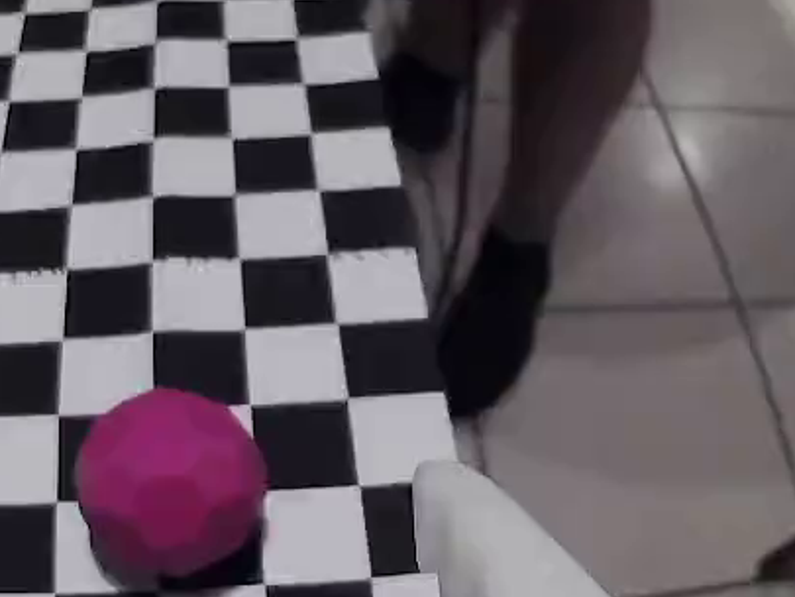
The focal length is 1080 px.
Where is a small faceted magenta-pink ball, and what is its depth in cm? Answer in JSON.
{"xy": [171, 470], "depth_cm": 17.5}
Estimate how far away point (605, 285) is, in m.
0.90
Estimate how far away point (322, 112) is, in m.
0.28
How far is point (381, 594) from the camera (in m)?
0.20
